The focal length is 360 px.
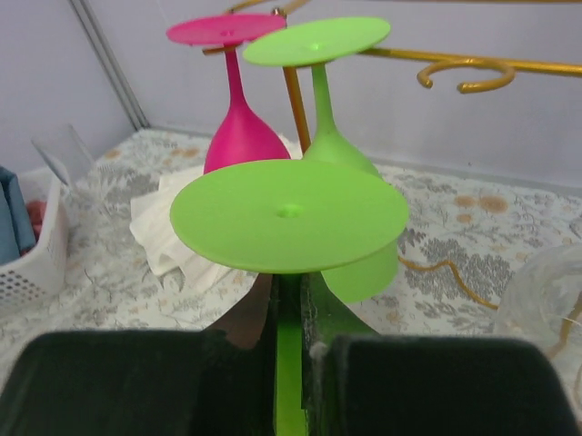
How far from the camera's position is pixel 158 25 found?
723 mm

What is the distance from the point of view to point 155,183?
2.405 ft

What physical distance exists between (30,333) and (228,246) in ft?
1.82

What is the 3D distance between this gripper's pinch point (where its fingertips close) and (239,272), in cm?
38.4

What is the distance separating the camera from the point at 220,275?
1.680 feet

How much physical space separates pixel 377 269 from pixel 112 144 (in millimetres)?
897

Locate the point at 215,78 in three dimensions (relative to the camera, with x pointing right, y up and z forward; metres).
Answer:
(-0.166, 0.305, 0.751)

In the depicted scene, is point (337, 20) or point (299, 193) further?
point (337, 20)

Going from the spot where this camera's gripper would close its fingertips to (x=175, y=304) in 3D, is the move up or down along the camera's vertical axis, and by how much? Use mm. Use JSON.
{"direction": "down", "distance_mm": 97}

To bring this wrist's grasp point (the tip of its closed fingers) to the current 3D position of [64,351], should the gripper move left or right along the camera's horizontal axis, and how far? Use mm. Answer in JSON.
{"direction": "left", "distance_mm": 21}

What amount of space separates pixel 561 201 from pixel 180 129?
809 mm

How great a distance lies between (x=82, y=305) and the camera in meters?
0.52

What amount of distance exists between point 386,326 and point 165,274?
0.33 m

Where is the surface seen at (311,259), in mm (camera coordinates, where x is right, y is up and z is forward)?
(5, -10, 94)

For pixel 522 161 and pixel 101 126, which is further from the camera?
pixel 101 126

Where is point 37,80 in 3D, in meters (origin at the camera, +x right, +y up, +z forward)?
(-0.542, 0.300, 0.743)

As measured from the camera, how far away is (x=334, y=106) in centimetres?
66.7

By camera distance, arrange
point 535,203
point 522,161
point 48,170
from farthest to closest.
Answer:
point 48,170 → point 522,161 → point 535,203

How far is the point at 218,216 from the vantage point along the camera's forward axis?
0.367 feet

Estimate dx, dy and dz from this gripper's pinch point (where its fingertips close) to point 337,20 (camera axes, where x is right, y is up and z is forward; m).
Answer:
(0.025, 0.134, 0.052)

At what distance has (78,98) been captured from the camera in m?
0.82

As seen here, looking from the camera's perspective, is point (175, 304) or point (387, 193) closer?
point (387, 193)

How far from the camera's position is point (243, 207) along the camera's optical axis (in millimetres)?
117

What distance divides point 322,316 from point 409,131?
1.990 ft

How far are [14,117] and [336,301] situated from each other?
2.913 feet

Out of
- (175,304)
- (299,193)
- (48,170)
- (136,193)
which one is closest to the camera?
(299,193)

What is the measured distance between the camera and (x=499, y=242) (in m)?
0.49
